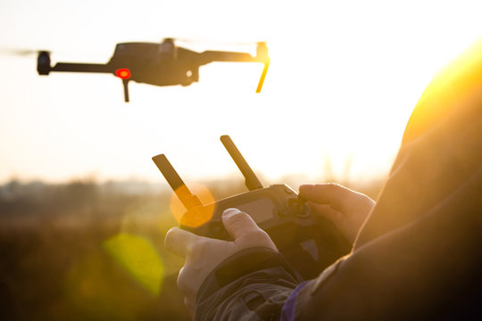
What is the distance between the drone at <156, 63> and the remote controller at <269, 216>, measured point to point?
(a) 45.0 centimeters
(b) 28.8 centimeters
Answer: (a)
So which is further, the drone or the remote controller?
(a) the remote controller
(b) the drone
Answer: (b)
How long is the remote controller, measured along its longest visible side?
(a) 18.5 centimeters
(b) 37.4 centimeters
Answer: (a)
